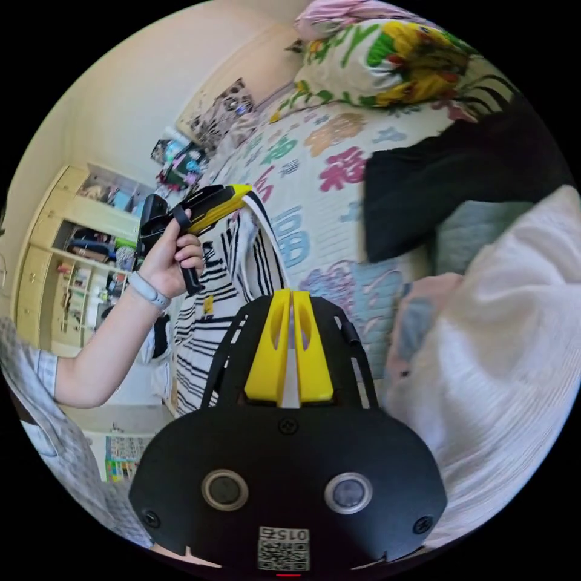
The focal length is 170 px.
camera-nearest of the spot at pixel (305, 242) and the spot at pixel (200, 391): spot at pixel (305, 242)
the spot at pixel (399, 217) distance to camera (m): 0.168
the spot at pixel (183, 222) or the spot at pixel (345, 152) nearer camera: spot at pixel (183, 222)
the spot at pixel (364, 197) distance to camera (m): 0.222
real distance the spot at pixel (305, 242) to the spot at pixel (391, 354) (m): 0.224
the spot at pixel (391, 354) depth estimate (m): 0.154
